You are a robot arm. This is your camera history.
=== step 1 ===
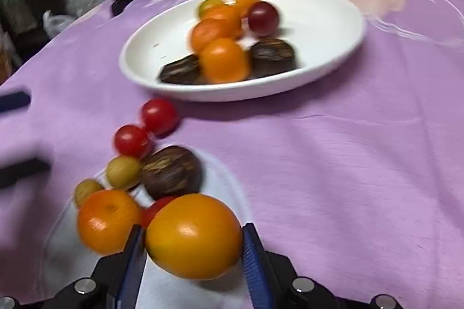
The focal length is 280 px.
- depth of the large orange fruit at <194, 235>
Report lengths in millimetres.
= 103
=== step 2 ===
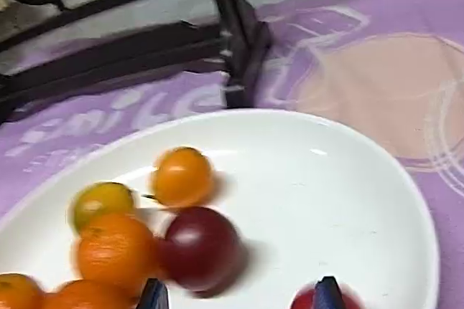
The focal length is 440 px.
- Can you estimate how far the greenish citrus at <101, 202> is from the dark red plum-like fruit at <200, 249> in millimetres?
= 77
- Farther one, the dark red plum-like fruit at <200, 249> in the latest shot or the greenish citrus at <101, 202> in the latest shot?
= greenish citrus
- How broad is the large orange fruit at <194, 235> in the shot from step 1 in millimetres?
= 39
